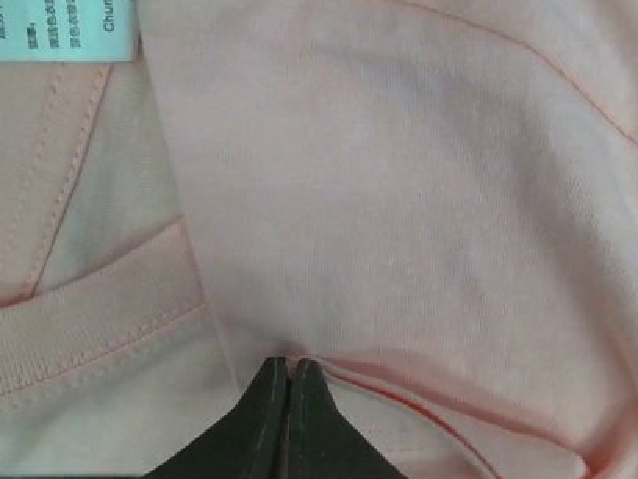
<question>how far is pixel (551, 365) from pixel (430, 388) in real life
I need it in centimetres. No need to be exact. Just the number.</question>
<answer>3</answer>
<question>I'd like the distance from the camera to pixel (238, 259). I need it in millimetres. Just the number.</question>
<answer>142</answer>
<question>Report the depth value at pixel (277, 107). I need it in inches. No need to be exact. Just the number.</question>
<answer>5</answer>
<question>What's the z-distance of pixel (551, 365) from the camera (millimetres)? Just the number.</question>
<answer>154</answer>
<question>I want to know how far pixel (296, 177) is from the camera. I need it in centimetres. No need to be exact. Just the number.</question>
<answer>14</answer>
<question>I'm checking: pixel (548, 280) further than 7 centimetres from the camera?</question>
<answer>Yes</answer>
